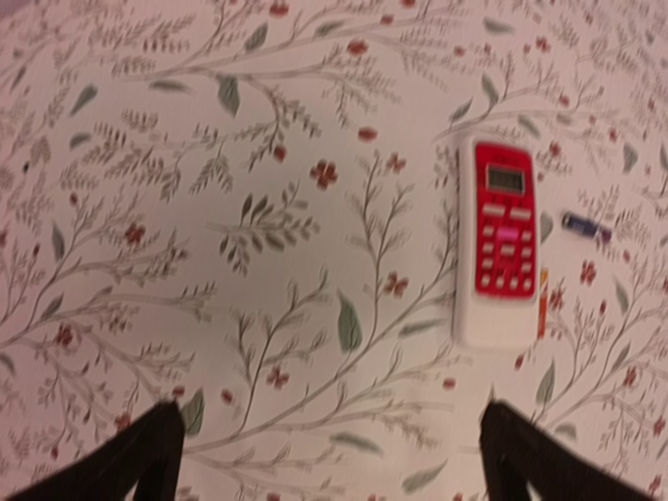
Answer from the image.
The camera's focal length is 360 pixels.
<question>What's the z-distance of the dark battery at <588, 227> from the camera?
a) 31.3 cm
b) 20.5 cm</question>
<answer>b)</answer>
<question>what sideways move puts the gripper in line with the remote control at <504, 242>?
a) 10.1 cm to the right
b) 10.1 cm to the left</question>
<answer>a)</answer>
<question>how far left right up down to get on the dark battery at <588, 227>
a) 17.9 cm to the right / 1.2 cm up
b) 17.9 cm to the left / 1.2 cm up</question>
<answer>a)</answer>
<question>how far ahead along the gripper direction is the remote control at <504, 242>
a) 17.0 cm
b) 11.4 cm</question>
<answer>b)</answer>
